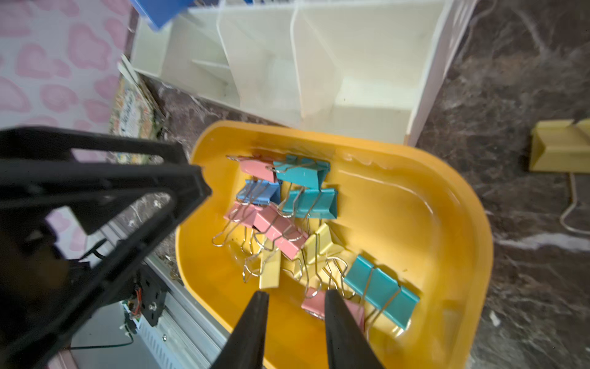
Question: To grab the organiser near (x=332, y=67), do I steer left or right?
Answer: right

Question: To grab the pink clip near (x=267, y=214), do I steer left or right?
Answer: left

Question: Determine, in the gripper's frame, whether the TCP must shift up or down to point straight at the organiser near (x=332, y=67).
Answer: up

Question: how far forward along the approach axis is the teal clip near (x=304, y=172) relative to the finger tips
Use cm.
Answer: about 11.4 cm

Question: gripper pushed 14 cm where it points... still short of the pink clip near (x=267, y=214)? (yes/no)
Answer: no

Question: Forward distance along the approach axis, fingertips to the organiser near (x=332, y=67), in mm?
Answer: about 139 mm

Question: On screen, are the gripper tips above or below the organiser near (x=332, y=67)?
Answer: below

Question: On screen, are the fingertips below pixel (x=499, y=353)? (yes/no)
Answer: no

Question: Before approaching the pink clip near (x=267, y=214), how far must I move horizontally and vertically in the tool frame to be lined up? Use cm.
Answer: left by 2.6 cm; down by 2.6 cm

